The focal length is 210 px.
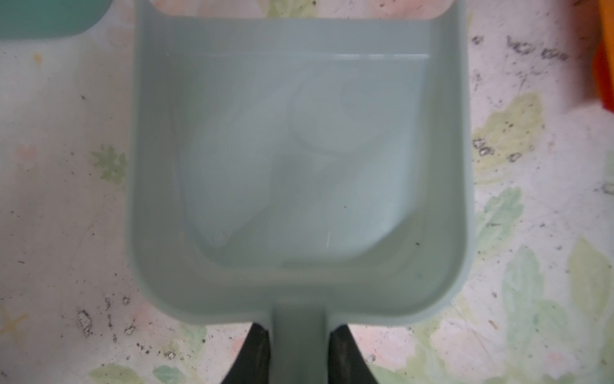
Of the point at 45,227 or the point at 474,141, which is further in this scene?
the point at 45,227

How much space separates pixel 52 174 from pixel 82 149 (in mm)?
28

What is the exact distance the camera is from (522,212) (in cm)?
12.0

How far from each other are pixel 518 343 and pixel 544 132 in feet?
0.371

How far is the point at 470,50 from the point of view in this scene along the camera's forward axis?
0.117 metres

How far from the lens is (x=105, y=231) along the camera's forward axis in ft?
0.475

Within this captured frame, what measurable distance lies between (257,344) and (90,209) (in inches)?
5.99

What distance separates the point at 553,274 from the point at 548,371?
0.177ft

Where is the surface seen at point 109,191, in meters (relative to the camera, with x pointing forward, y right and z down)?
(0.142, -0.125, 0.004)

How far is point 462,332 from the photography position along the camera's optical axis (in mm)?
128

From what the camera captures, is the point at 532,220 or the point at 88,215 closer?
the point at 532,220

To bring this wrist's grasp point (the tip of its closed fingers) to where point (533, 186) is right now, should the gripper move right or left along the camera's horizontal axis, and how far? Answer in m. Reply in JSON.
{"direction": "right", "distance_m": 0.130}

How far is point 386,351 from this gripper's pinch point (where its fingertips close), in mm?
81

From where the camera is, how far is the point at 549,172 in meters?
0.118

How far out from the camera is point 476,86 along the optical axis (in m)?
0.118

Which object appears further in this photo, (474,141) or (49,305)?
(49,305)

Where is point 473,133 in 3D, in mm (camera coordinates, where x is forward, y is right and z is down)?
(120, 97, -27)

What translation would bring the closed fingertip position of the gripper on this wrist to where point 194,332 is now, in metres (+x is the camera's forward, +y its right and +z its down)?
(0.050, -0.070, 0.041)

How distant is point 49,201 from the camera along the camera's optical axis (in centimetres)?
14.7

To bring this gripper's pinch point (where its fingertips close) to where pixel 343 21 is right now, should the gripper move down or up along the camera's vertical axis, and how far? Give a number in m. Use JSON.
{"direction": "up", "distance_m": 0.136}

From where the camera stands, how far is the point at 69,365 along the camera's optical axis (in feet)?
0.510

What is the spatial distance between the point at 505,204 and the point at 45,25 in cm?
27.1

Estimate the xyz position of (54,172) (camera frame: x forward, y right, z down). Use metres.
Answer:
(0.145, -0.166, -0.008)

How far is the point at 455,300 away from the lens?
0.127 meters
